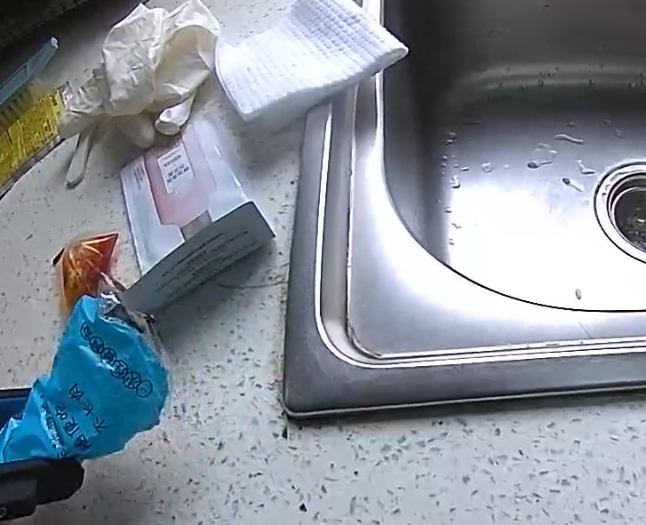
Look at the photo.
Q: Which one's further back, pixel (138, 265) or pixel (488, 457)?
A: Pixel (138, 265).
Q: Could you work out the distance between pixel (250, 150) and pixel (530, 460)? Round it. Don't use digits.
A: Eighteen centimetres.
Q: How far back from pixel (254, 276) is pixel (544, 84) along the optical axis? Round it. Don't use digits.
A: Twenty-four centimetres.
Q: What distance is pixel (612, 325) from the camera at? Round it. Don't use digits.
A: Sixteen centimetres.
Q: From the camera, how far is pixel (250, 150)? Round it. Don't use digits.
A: Twenty-five centimetres.
